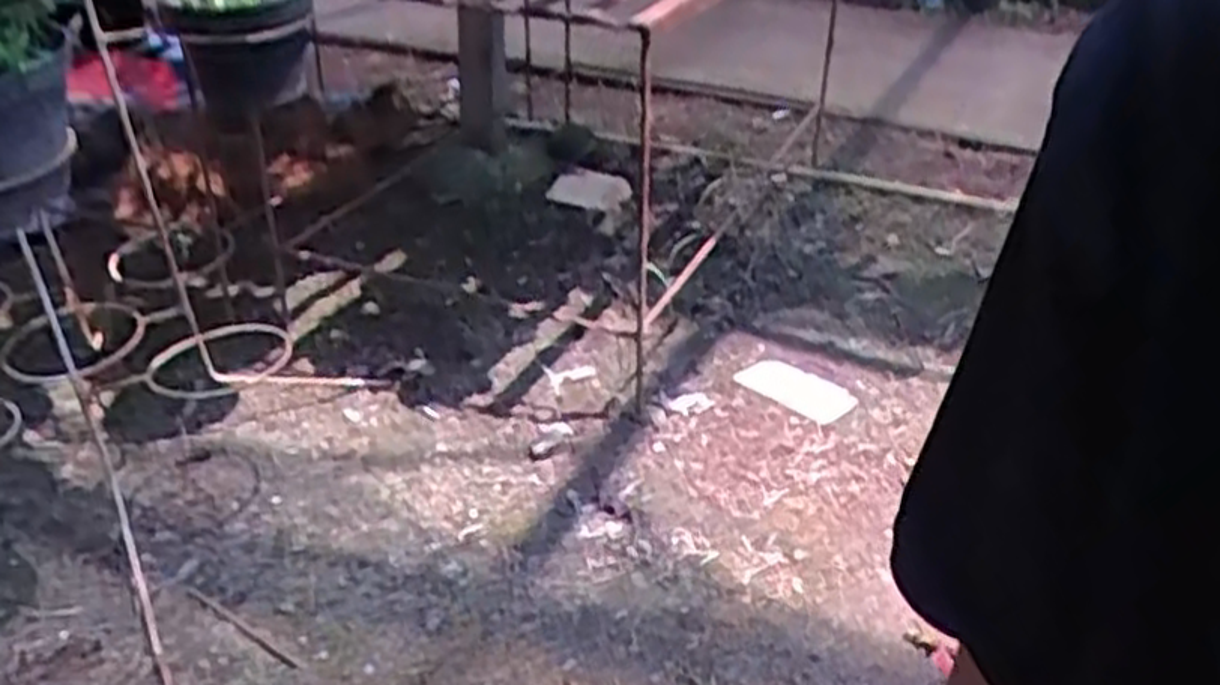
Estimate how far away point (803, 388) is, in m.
1.399
